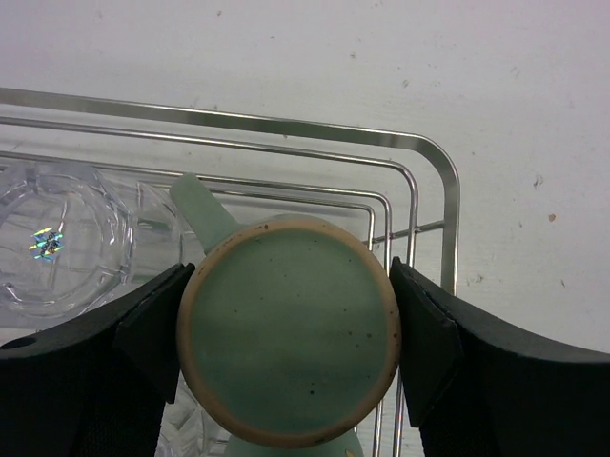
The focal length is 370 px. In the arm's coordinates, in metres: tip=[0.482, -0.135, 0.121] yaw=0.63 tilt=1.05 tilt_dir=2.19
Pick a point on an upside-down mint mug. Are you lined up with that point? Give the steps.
Upside-down mint mug: pixel (286, 328)
Where the gripper would land, going straight down: (290, 292)
Gap right in the picture ≈ 0.000 m
Gap up in the picture ≈ -0.012 m
Picture right, in the arm's axes = (cos(yaw), sin(yaw)) = (cos(0.63), sin(0.63)) = (0.808, 0.589)
Picture up, in the arm's axes = (-sin(yaw), cos(yaw)) = (-0.589, 0.808)
Move = gap right × picture right + gap up × picture up = 0.000 × (0.808, 0.589) + (-0.012) × (-0.589, 0.808) = (0.007, -0.010) m
New position = tip + move = (0.482, -0.135) + (0.007, -0.010) = (0.489, -0.145) m
Distance to move = √(0.007² + (-0.010)²) = 0.012 m
Lined up (within 0.02 m)? 0.012 < 0.02, so yes
